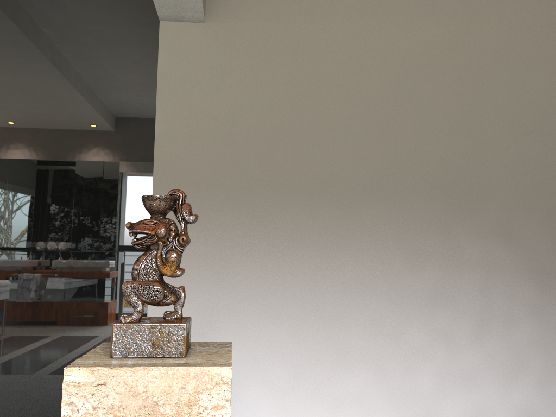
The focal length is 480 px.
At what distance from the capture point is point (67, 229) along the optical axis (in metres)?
2.69

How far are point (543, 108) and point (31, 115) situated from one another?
10.1 feet

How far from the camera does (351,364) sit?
274 cm

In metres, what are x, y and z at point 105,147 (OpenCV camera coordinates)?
(-0.99, -0.32, 2.76)

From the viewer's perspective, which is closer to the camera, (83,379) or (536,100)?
(83,379)

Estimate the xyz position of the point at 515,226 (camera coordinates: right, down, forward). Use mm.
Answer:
(1439, 136, 2924)

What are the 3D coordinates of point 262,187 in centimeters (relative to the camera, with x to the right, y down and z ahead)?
(-9, -10, 281)

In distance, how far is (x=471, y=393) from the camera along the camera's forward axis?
9.13ft

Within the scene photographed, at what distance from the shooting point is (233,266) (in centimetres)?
274

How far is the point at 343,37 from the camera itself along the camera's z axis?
296 centimetres

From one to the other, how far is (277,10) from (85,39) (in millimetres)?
1153

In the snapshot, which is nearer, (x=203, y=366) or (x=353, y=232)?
(x=203, y=366)

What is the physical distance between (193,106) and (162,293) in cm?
193

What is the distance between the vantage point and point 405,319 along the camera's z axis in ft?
9.18

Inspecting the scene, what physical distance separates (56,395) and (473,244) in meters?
2.50

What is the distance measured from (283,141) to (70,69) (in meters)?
1.30

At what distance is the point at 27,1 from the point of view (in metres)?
2.81

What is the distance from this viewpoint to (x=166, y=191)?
2.76 meters

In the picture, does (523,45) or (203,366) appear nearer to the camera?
(203,366)

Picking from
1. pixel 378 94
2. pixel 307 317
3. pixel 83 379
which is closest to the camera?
pixel 83 379

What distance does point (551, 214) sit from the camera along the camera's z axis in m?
2.95

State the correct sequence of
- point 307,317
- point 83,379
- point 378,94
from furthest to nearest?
point 378,94, point 307,317, point 83,379

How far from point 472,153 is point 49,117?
8.25 feet
